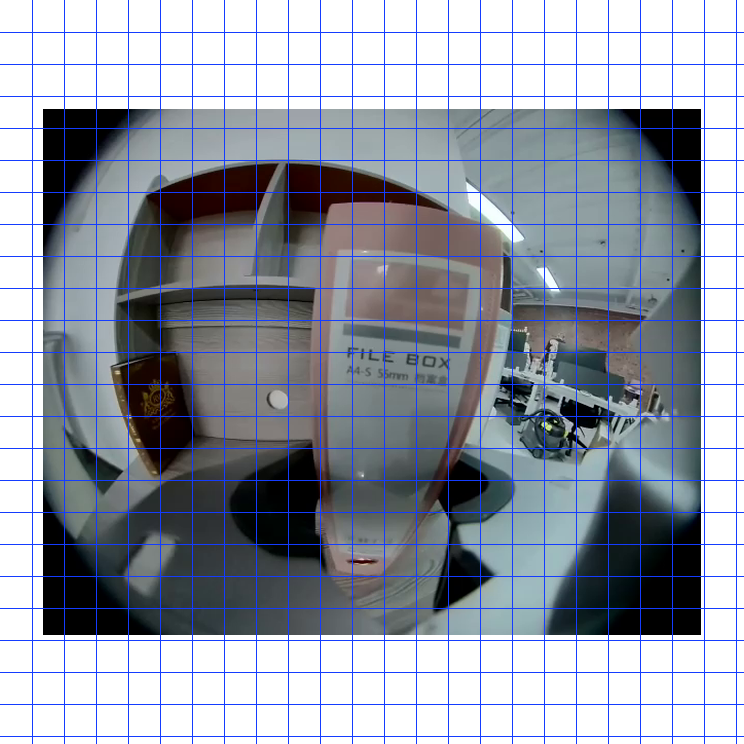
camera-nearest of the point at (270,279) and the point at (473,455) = point at (473,455)
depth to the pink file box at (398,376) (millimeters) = 63
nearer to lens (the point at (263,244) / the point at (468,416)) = point at (468,416)
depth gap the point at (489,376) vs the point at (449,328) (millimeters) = 90
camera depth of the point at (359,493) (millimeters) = 86
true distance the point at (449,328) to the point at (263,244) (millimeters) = 264
